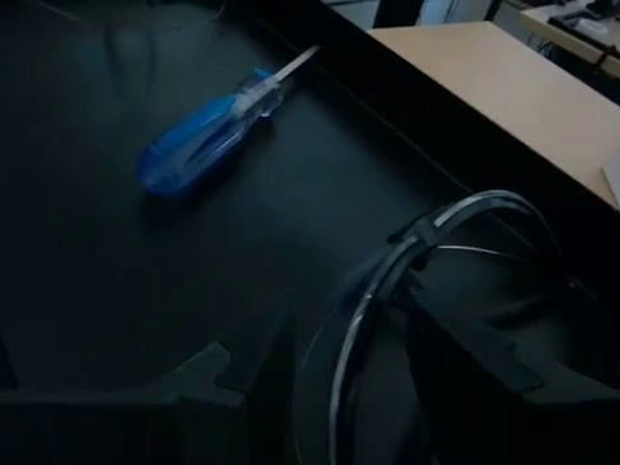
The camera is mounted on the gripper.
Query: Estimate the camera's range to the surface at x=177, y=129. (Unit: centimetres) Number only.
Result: 17.6
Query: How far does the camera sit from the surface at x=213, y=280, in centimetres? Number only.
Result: 15.6
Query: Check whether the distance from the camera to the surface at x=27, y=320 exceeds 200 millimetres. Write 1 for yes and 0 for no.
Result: 0
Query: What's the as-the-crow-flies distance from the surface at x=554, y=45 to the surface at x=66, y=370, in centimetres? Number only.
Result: 207.0
